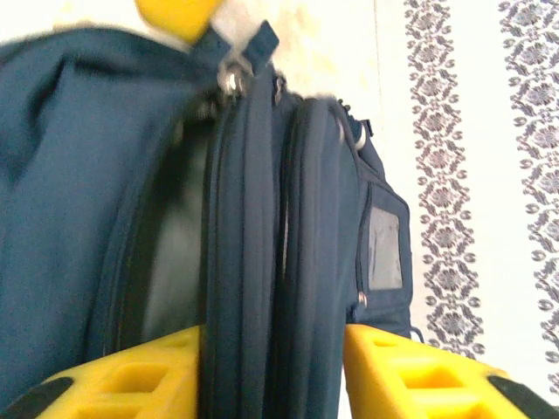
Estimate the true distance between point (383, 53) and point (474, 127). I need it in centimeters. It comes to 20.2 centimeters.
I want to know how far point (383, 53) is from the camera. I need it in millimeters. Maybe 581 millimeters.
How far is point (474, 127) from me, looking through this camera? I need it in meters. Somewhere near 0.492 meters.
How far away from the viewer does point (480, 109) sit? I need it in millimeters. Maybe 490 millimeters.
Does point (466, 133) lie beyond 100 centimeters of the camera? No.
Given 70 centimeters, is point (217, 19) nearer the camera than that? Yes.
